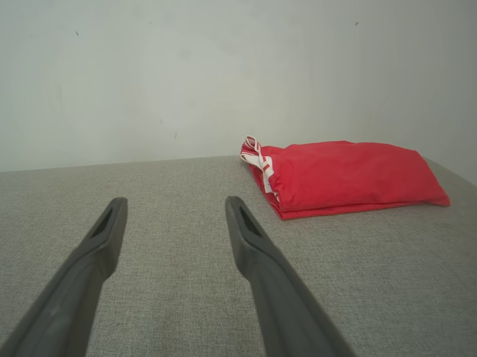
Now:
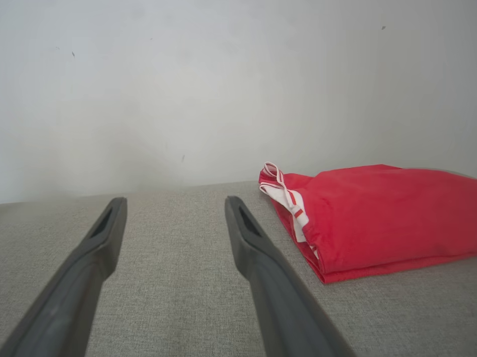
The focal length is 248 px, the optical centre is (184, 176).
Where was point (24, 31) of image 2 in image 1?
[31, 10]
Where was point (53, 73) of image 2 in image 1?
[57, 51]
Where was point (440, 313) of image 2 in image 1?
[366, 239]
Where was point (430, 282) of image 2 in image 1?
[363, 221]
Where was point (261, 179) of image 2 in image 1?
[242, 150]
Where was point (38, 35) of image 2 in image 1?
[44, 15]
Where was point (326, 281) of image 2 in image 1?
[283, 217]
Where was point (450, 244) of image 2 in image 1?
[381, 194]
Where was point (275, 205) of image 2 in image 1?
[252, 169]
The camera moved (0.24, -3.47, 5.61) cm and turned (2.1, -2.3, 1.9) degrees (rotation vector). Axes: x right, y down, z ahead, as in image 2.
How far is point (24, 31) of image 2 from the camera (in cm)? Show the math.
Same point in image 1: (31, 10)
Lens distortion: too large to triangulate
Estimated depth: about 46.8 cm
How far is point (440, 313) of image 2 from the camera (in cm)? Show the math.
Same point in image 1: (366, 239)
Lens distortion: too large to triangulate
Estimated depth: about 16.2 cm
